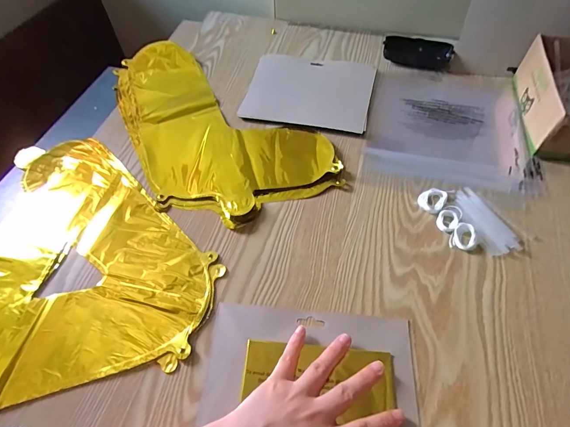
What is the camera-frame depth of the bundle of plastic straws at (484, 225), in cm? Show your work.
Opposite edges: (458, 189), (508, 252)
True size across the view ≈ 9.6 cm
Size in the image = √((508 − 458)² + (252 − 189)²) = 80 px
Focal length ≈ 350 px
Distance = focal length × true size ÷ size in the image = 350 × 9.6 ÷ 80 = 42.0 cm
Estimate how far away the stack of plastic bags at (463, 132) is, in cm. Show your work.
Opposite edges: (365, 136), (540, 162)
True size across the view ≈ 26.3 cm
Size in the image = √((540 − 365)² + (162 − 136)²) = 177 px
Distance = focal length × true size ÷ size in the image = 350 × 26.3 ÷ 177 = 52.0 cm
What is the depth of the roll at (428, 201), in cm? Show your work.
Opposite edges: (416, 200), (447, 199)
True size across the view ≈ 3.8 cm
Size in the image = √((447 − 416)² + (200 − 199)²) = 31 px
Distance = focal length × true size ÷ size in the image = 350 × 3.8 ÷ 31 = 42.9 cm
